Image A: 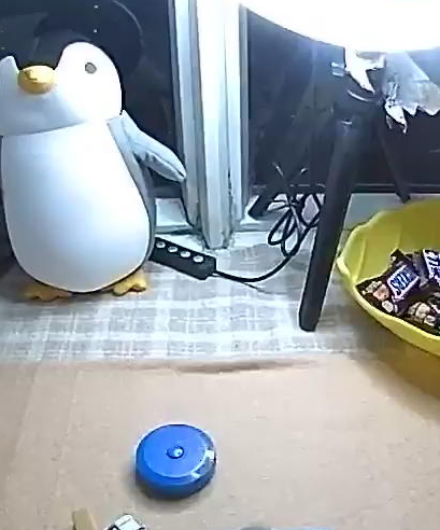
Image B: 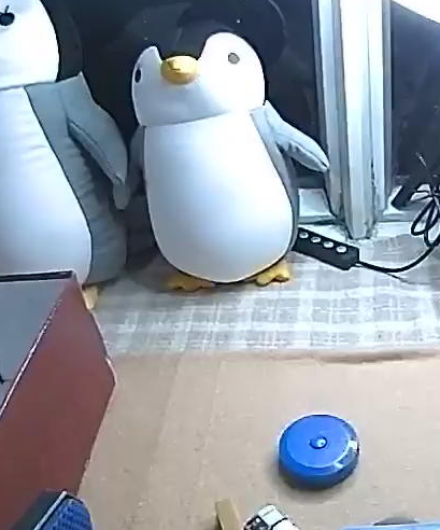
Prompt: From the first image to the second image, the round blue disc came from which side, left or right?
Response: left

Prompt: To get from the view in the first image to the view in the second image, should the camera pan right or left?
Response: left

